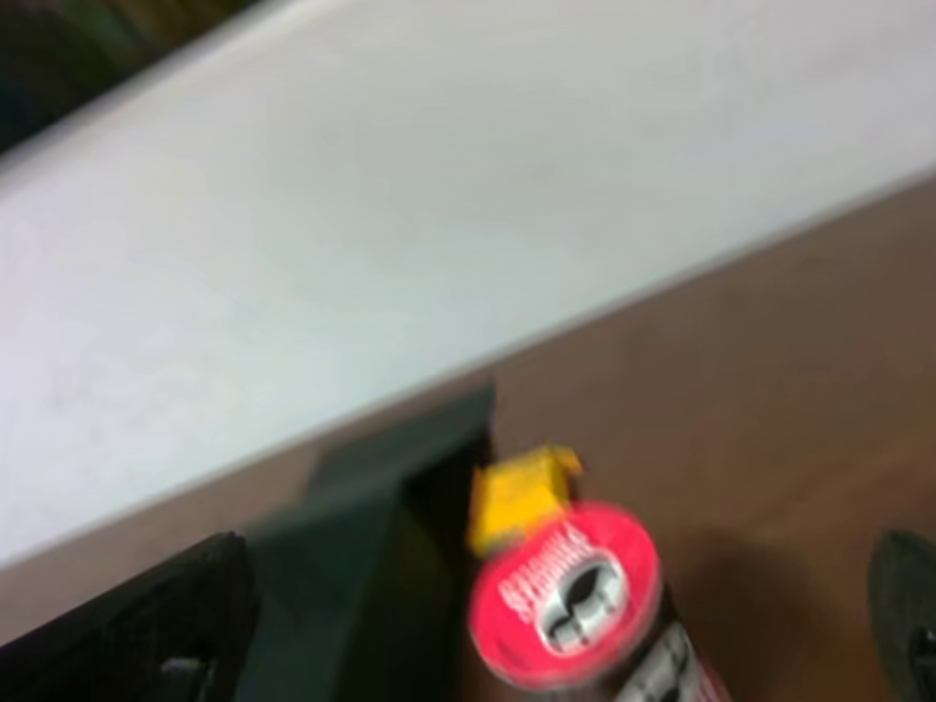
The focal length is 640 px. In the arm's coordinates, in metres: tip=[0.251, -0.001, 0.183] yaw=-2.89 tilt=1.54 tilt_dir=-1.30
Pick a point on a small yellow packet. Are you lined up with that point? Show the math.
Small yellow packet: at (521, 490)
Where the gripper would land if it went straight down: below the image
Error right in the image ≈ -0.104 m
Error up in the image ≈ 0.254 m
Image right, in the arm's axes = (cos(yaw), sin(yaw)) = (cos(-2.89), sin(-2.89)) = (-0.969, -0.249)
Image up, in the arm's axes = (-sin(yaw), cos(yaw)) = (0.249, -0.969)
Move = error right × image right + error up × image up = -0.104 × (-0.969, -0.249) + 0.254 × (0.249, -0.969) = (0.164, -0.220) m
New position = tip + move = (0.251, -0.001) + (0.164, -0.220) = (0.415, -0.221) m
Length of the move = √(0.164² + (-0.220)²) = 0.274 m
Lined up (within 0.02 m)? 0.274 ≥ 0.02, so no
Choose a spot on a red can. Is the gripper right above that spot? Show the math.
Red can: at (578, 630)
Where the gripper would land if it went straight down: below the image
Error right in the image ≈ -0.036 m
Error up in the image ≈ 0.071 m
Image right, in the arm's axes = (cos(yaw), sin(yaw)) = (cos(-2.89), sin(-2.89)) = (-0.969, -0.249)
Image up, in the arm's axes = (-sin(yaw), cos(yaw)) = (0.249, -0.969)
Move = error right × image right + error up × image up = -0.036 × (-0.969, -0.249) + 0.071 × (0.249, -0.969) = (0.053, -0.060) m
New position = tip + move = (0.251, -0.001) + (0.053, -0.060) = (0.304, -0.061) m
Length of the move = √(0.053² + (-0.060)²) = 0.080 m
Lined up (within 0.02 m)? 0.080 ≥ 0.02, so no
